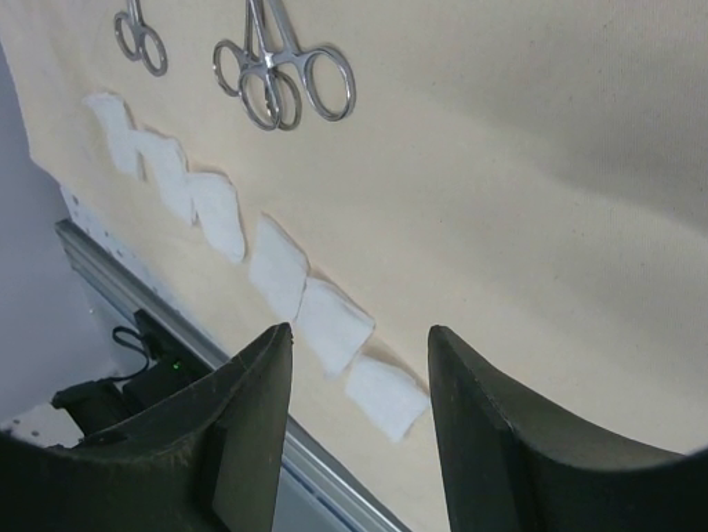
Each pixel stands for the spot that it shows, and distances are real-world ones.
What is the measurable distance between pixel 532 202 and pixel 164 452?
0.527 ft

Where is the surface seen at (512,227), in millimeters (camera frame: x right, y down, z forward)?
(60, -15, 204)

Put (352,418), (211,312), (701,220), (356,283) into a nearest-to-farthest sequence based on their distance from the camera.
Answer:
(701,220)
(356,283)
(352,418)
(211,312)

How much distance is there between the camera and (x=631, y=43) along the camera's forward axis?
0.15 metres

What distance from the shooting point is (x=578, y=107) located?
0.539ft

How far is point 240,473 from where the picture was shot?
9.0 cm

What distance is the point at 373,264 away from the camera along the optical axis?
0.27 meters

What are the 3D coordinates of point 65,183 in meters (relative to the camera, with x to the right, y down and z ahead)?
(-0.304, -0.087, 0.575)

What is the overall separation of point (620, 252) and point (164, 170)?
1.026 feet

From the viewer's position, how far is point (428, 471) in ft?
1.10

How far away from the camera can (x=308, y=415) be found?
1.387 ft

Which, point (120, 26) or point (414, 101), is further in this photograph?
point (120, 26)

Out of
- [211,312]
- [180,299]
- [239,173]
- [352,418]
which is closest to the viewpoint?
[239,173]

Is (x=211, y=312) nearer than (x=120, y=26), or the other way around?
(x=120, y=26)

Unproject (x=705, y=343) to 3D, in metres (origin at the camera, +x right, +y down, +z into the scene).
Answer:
(0.114, 0.025, 0.171)

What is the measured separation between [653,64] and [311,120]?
15.1 cm

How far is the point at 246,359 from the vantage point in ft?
0.38

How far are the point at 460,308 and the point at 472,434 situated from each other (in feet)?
0.52

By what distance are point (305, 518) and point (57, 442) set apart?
0.821 feet

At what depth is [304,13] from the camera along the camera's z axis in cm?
22.7

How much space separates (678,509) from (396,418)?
0.30 m

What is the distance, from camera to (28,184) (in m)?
0.65

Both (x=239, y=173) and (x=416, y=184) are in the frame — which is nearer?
(x=416, y=184)
